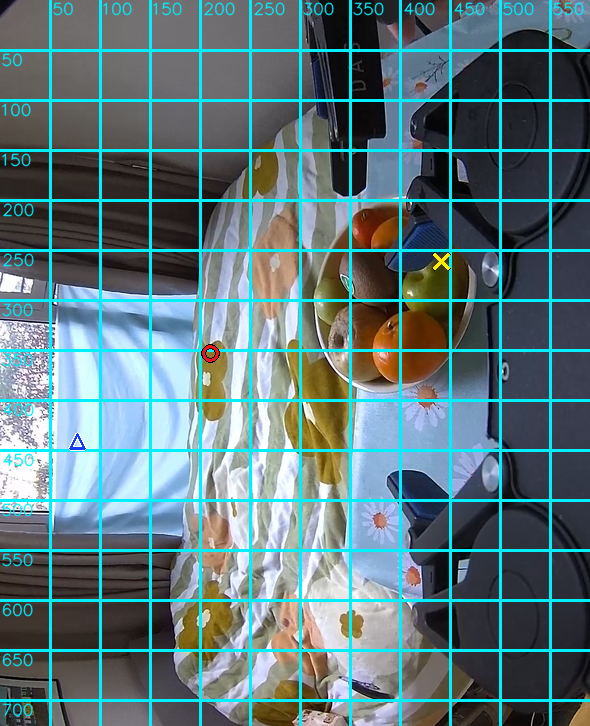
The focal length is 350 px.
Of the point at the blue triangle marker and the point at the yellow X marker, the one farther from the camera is the point at the blue triangle marker.
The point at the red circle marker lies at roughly 45.1 in from the camera.
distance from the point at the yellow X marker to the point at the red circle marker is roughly 38.2 in
